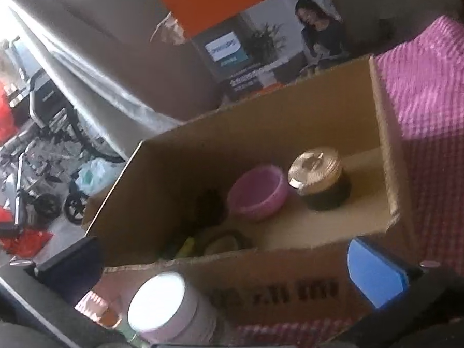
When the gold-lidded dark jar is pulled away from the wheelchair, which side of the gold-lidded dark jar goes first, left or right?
Right.
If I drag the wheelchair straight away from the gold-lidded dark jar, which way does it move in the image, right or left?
Left.
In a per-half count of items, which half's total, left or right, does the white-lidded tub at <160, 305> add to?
Left.
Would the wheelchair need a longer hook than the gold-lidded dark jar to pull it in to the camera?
Yes.
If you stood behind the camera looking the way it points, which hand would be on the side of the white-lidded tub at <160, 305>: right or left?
Left.
